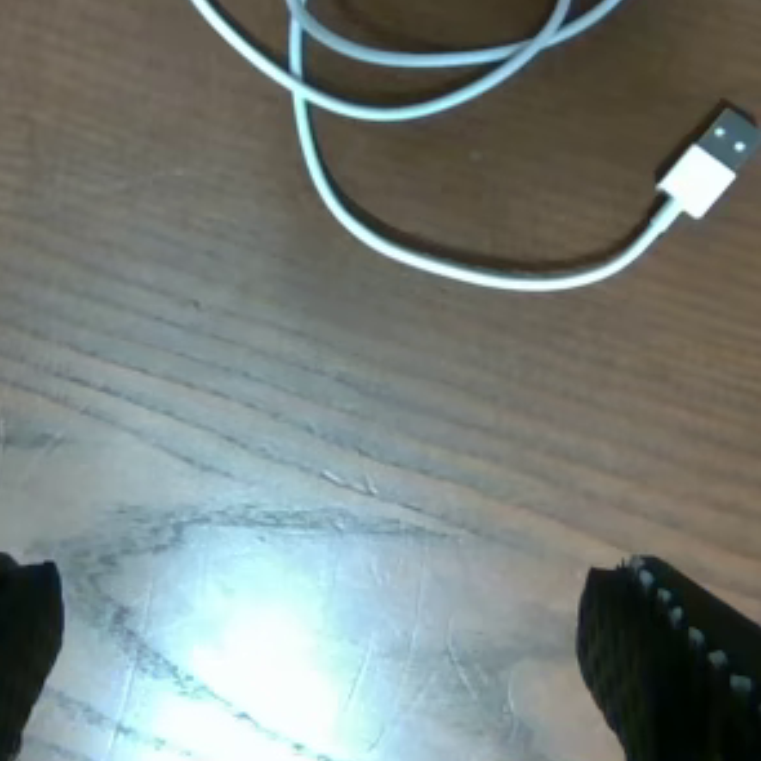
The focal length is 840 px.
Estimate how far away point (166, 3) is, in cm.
20.8
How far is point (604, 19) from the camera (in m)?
0.209
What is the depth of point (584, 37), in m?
0.210
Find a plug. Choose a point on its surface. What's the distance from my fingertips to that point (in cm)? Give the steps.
Where the fingertips would meet: at (315, 607), depth ≈ 9.5 cm
Plug: at (697, 179), depth ≈ 20.9 cm
Ahead = object depth − fingertip depth = 20.9 − 9.5 = 11.4 cm
Right of the fingertips ≈ 9.5 cm
Down from the fingertips ≈ -6.7 cm
Total distance = √(ahead² + right² + down²) = √(11.4² + 9.5² + (-6.7)²) = 16.3 cm
